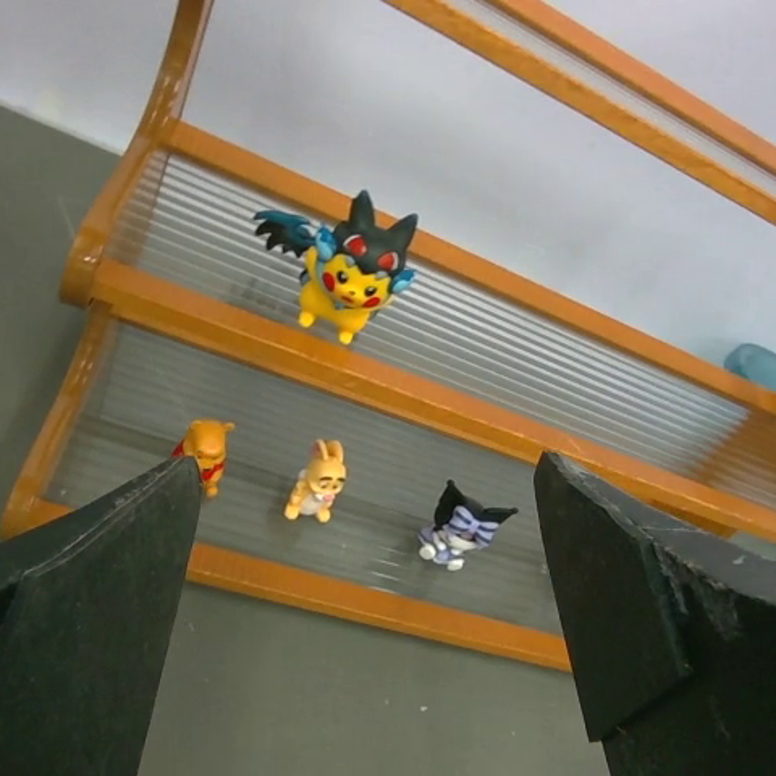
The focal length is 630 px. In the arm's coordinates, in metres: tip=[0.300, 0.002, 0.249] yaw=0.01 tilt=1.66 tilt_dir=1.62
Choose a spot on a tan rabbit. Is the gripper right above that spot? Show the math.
Tan rabbit: pixel (322, 480)
Going straight down, the gripper lands at: (155, 743)
Error right in the picture: about 0.053 m
Error up in the picture: about 0.133 m
Picture right, in the arm's axes = (cos(yaw), sin(yaw)) = (cos(0.01), sin(0.01)) = (1.000, 0.010)
Picture up, in the arm's axes = (-sin(yaw), cos(yaw)) = (-0.010, 1.000)
Move = error right * picture right + error up * picture up = 0.053 * (1.000, 0.010) + 0.133 * (-0.010, 1.000) = (0.052, 0.134) m
New position = tip + move = (0.300, 0.002) + (0.052, 0.134) = (0.352, 0.136) m
Length of the move = sqrt(0.052^2 + 0.134^2) = 0.144 m
Lined up (within 0.02 m)? 0.144 >= 0.02, so no
